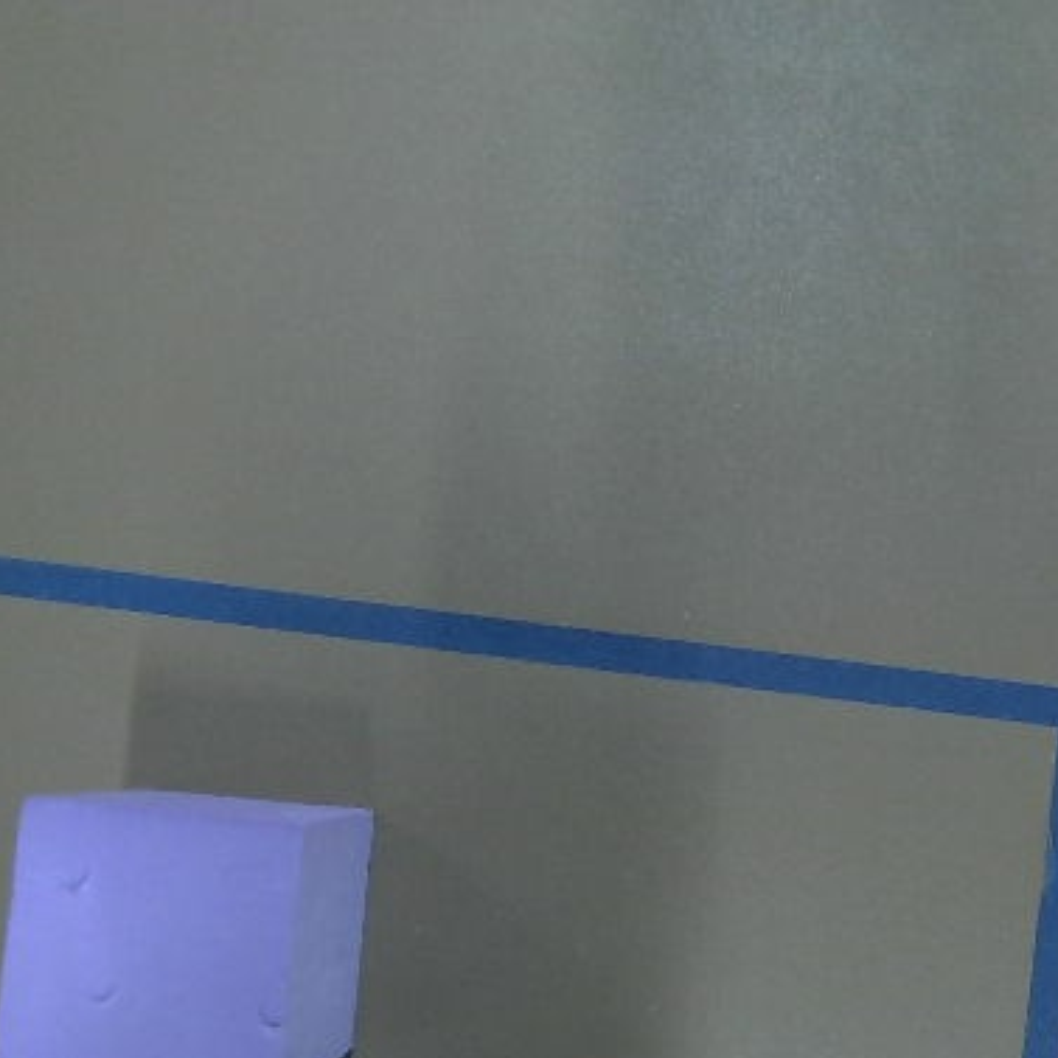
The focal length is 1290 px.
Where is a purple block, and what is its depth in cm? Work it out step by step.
Pixel: (186, 927)
Edges: (9, 931), (358, 963)
Apparent span = sqrt((358 - 9)^2 + (963 - 931)^2) = 350 px
Real span ≈ 8.0 cm
Depth = focal length * real span / apparent span = 1290 * 8.0 / 350 = 29.5 cm
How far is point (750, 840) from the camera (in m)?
0.331
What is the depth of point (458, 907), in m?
0.332
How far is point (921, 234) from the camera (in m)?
0.340
